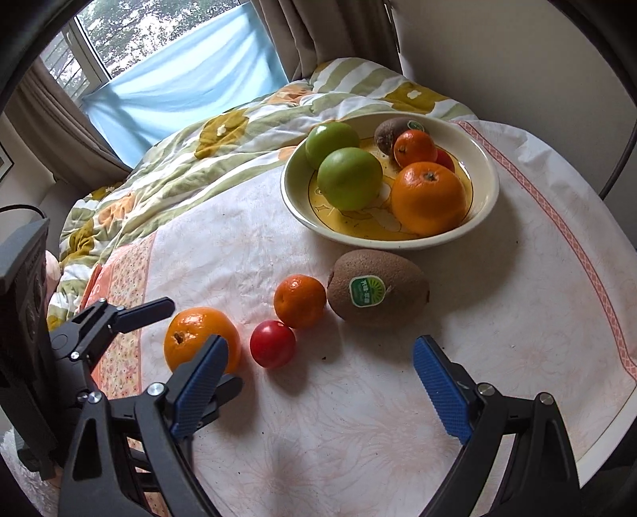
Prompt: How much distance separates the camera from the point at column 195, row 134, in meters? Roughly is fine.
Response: That's 0.82 m.

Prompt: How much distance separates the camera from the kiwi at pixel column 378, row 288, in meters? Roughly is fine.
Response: That's 0.13 m.

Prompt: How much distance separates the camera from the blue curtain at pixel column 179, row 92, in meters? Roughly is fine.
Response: That's 0.93 m.

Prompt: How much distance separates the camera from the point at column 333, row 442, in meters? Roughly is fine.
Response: That's 0.13 m.

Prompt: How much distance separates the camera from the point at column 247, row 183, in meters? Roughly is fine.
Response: That's 0.29 m.

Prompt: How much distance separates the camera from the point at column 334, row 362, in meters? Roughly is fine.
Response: That's 0.16 m.

